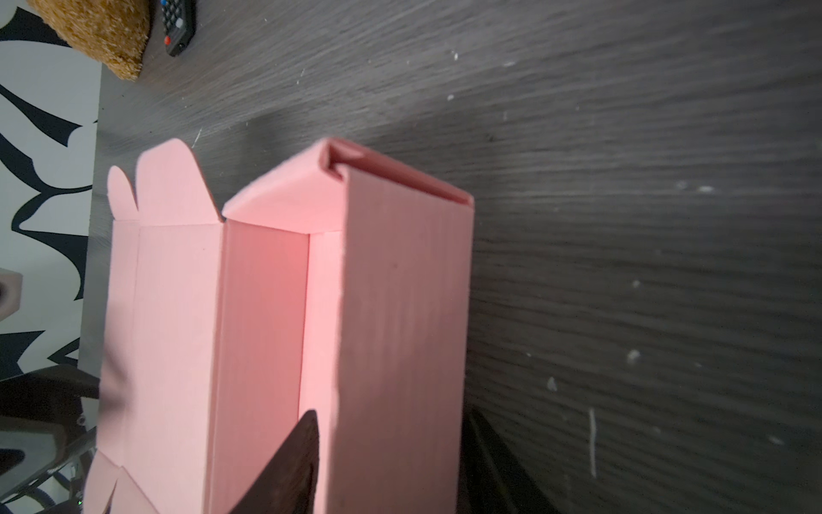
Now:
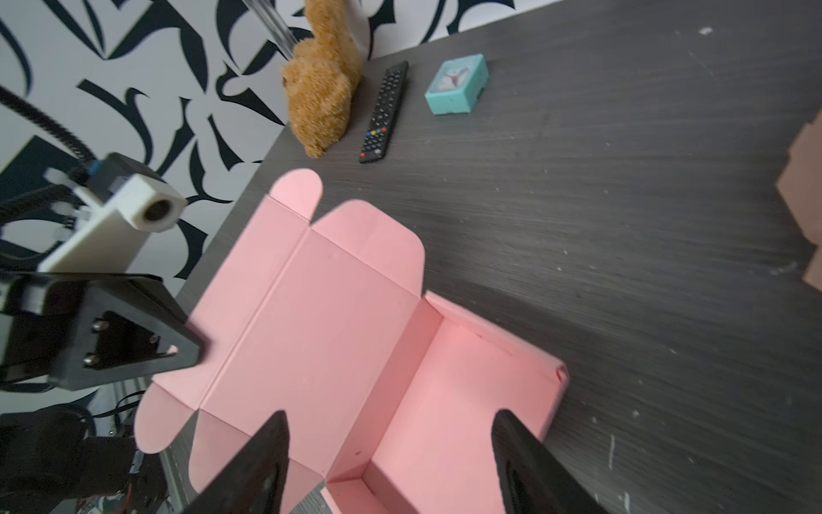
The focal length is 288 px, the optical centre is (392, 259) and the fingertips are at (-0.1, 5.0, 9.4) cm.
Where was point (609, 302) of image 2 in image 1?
[550, 124]
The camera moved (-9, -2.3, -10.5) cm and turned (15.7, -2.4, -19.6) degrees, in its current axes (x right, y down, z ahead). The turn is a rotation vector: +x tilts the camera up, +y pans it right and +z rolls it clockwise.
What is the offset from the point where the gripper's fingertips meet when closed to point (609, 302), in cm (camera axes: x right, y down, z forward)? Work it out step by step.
In image 1: (550, 124)
Lens distortion: small, but non-square pixels can throw off triangulation
Depth by eye ≈ 19.7 cm
Right of the camera ≈ 14.9 cm
Down from the camera ≈ 2.7 cm
Offset = (right, down, depth) − fingertips = (14.9, 2.7, 19.7) − (-0.1, 5.0, 9.4) = (15.0, -2.3, 10.3) cm
Between the fingers? no
